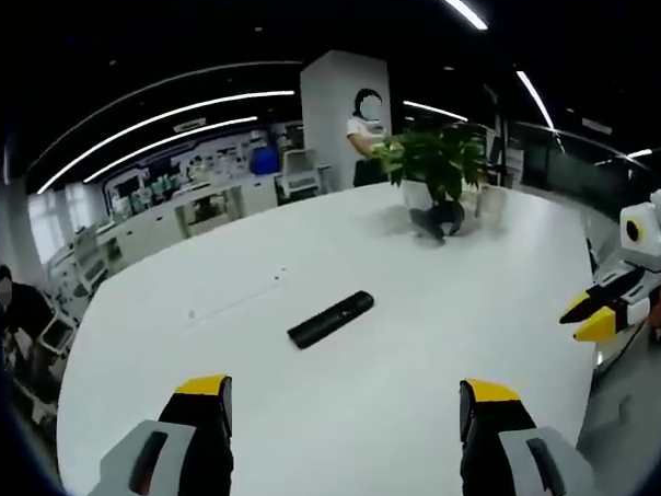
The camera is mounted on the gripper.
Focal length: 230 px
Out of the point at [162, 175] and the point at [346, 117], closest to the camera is the point at [346, 117].
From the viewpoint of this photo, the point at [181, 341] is 0.33 meters away.
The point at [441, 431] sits 0.17 meters from the camera.
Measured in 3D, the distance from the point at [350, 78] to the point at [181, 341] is 2.87 meters.
